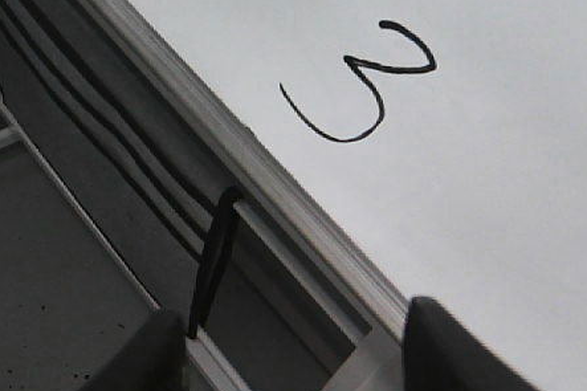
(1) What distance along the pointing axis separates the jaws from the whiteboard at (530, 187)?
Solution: 174 mm
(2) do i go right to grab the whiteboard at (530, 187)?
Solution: yes
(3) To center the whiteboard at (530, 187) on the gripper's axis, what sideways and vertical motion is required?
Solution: 107 mm to the right, 39 mm down
